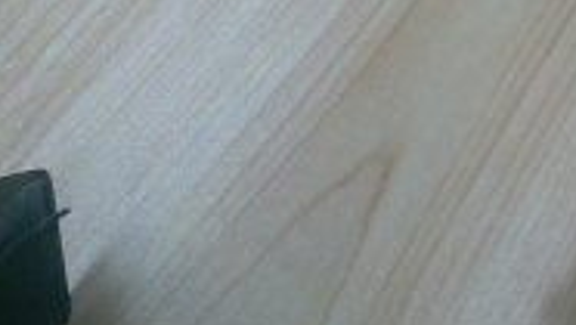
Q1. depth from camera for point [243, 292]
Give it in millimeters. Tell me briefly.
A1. I'd say 100 mm.

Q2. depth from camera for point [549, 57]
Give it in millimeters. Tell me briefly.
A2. I'd say 120 mm.

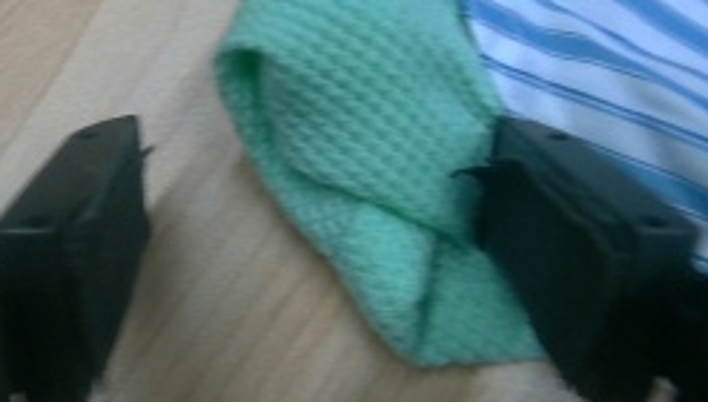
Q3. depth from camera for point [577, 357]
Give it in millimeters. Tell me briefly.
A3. I'd say 77 mm.

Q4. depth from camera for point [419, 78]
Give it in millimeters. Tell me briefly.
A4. I'd say 93 mm.

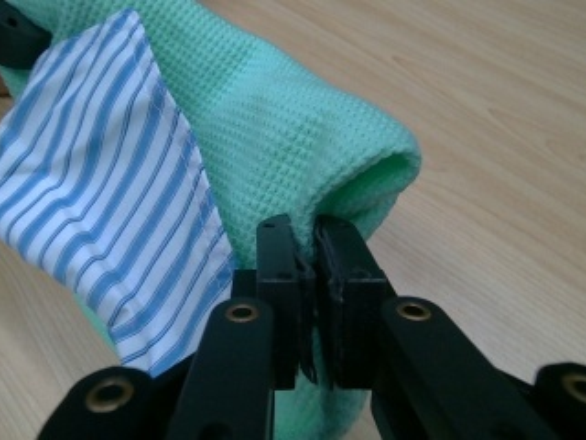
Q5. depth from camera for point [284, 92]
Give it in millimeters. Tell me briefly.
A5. I'd say 125 mm.

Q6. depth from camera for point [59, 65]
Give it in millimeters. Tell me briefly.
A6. I'd say 125 mm.

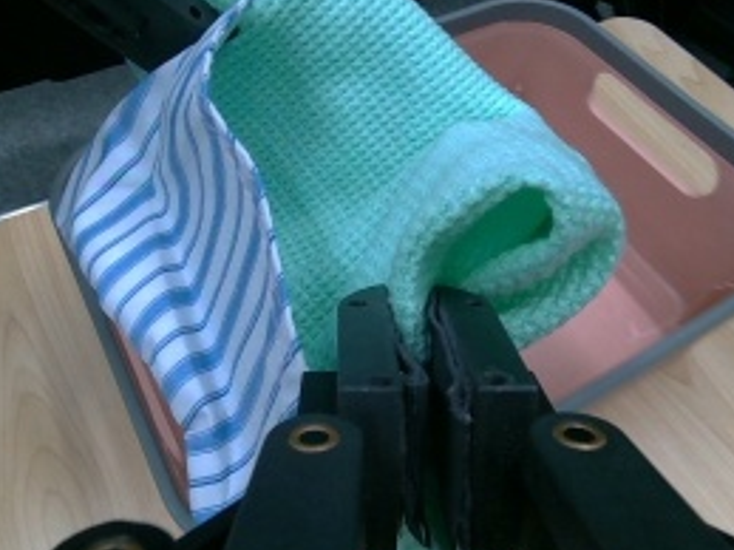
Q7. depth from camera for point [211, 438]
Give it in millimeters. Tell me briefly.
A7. I'd say 112 mm.

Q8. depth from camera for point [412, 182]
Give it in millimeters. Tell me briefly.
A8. I'd say 121 mm.

